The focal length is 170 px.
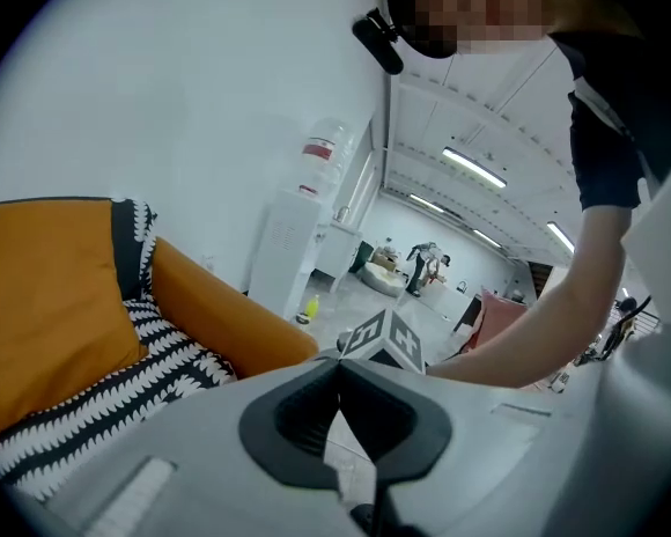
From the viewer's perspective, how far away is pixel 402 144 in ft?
10.572

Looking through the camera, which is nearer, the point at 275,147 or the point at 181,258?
the point at 181,258

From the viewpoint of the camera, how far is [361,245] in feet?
10.347

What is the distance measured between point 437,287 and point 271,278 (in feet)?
12.657

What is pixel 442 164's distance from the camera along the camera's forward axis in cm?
314.2

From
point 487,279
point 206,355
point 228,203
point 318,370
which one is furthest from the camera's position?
point 487,279

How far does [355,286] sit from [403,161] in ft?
11.374

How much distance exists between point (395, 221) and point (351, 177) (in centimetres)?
319.6

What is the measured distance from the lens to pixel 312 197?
36.94 inches

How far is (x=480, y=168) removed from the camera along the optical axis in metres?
2.012

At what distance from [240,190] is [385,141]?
12.062 feet

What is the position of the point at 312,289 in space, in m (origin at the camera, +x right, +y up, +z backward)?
(-0.264, -0.250, -1.999)

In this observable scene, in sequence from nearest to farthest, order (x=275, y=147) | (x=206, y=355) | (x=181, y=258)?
(x=206, y=355), (x=181, y=258), (x=275, y=147)

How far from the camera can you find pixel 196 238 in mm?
656

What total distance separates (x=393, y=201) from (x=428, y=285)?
313.0cm

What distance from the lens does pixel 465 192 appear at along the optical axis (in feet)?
11.749

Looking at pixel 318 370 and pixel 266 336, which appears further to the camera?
pixel 266 336

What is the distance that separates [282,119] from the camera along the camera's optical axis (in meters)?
0.782

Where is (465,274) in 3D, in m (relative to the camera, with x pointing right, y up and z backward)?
(4.357, -0.182, -4.998)

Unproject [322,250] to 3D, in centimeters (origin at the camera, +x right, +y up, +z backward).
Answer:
(-15.9, 21.5, -205.7)

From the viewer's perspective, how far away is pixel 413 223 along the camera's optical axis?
537.6 centimetres

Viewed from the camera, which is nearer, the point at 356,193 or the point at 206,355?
the point at 206,355

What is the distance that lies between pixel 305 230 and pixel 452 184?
4503mm
